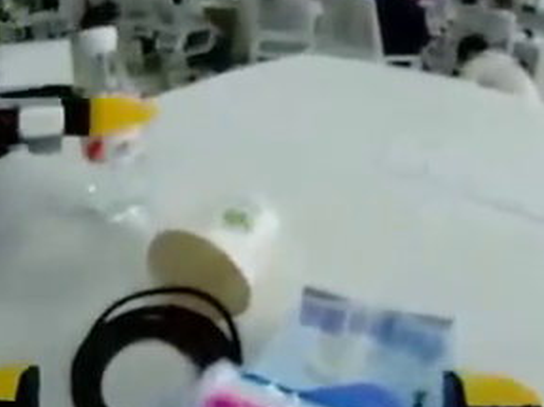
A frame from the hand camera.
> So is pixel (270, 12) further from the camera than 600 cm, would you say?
No
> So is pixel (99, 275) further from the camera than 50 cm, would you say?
No
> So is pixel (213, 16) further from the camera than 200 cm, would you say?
Yes
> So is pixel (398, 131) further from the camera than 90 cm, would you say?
No
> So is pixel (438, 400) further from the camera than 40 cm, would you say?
No
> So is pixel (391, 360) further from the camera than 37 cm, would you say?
No
